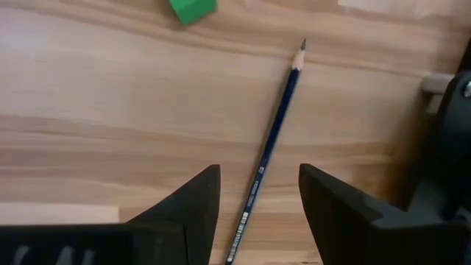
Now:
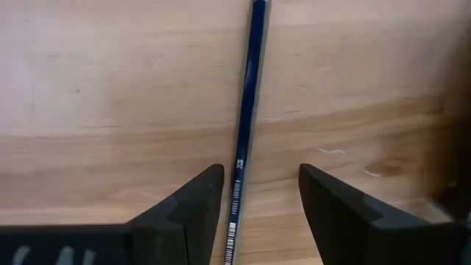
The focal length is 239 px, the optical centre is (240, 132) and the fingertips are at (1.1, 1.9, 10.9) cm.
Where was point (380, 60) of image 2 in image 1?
[358, 116]
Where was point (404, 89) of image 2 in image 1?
[370, 137]
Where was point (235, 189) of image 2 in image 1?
[253, 187]
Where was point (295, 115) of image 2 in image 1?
[300, 142]
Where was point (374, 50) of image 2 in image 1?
[355, 109]
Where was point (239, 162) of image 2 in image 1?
[261, 168]
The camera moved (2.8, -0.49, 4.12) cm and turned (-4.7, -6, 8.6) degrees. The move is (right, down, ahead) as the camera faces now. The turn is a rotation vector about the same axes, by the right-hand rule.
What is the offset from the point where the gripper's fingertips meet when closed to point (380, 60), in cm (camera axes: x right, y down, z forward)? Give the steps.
In image 1: (358, 116)
Lens distortion: small
Without the rotation = (358, 116) rotated by (4.7, 6, -8.6) degrees = (387, 74)
Parallax in y = 74 - 60 = 14 px
Pixels from centre = 74 - 132 = -58 px
Depth = (focal length * move down - pixels from centre * move ahead) / parallax = (239 * (-0.49) - (-58) * 4.12) / 14 = (-117.11 - (-238.96)) / 14 = 121.85 / 14 = 8.7 cm
Right of the camera = (x - centre x) * depth / focal length = (380 - 240) * 8.7 / 239 = 5.1 cm
Down from the camera = (y - centre y) * depth / focal length = (60 - 132) * 8.7 / 239 = -2.6 cm
From the fingertips = (right, down, depth) - fingertips = (5.1, -2.6, 8.7) - (1.1, 1.9, 10.9) = (4.0, -4.5, -2.2) cm
Would the fingertips close on that exact spot? no
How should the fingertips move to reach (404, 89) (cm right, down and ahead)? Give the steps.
In image 1: (370, 137)
Lens distortion: small
Without the rotation = (370, 137) rotated by (4.7, 6, -8.6) degrees = (403, 94)
Parallax in y = 94 - 89 = 5 px, too small to triangulate
Depth ≈ 9.5 cm
Right of the camera = (x - centre x) * depth / focal length = (404 - 240) * 9.5 / 239 = 6.5 cm
Down from the camera = (y - centre y) * depth / focal length = (89 - 132) * 9.5 / 239 = -1.7 cm
From the fingertips = (right, down, depth) - fingertips = (6.5, -1.7, 9.5) - (1.1, 1.9, 10.9) = (5.4, -3.6, -1.4) cm
Would the fingertips close on that exact spot? no
